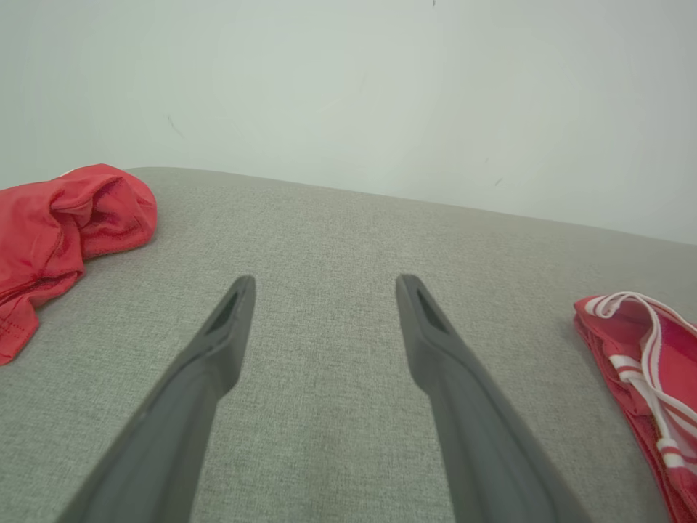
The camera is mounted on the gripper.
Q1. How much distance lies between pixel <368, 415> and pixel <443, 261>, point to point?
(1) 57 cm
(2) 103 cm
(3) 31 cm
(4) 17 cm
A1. 4

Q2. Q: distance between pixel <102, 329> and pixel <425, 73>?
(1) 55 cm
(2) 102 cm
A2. 1

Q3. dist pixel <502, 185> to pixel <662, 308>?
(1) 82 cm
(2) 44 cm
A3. 2

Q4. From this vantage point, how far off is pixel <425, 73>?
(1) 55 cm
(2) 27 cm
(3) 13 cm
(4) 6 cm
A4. 1

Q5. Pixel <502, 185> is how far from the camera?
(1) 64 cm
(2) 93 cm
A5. 1

